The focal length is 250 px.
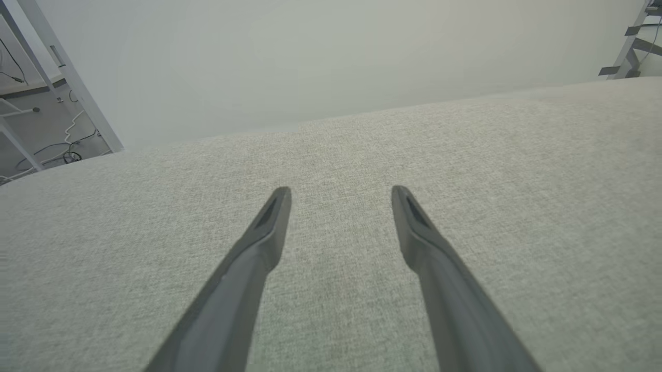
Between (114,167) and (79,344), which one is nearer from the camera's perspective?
(79,344)

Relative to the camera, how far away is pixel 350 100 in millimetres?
541

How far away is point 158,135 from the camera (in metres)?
0.522

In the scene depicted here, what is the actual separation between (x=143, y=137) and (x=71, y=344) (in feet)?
1.703

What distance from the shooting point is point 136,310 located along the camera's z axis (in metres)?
0.120

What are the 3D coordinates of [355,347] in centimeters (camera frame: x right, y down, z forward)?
(1.0, 7.0, 10.1)

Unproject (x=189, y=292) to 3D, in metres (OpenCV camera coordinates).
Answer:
(-0.072, 0.059, 0.126)

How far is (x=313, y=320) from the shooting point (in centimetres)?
11.1

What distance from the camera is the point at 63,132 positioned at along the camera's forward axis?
51.28 inches

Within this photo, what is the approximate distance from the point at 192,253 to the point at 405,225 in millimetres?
125

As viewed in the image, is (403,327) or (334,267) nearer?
(403,327)

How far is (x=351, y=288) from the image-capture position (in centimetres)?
12.1

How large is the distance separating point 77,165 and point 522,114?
1.590 feet

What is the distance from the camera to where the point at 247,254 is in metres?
0.071

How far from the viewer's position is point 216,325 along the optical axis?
5.6 cm

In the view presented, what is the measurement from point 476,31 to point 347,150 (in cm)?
47.2

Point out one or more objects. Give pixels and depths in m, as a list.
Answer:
- pale wall (310,57): 0.476 m

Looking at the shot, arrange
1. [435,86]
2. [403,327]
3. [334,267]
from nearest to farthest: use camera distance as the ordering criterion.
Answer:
1. [403,327]
2. [334,267]
3. [435,86]
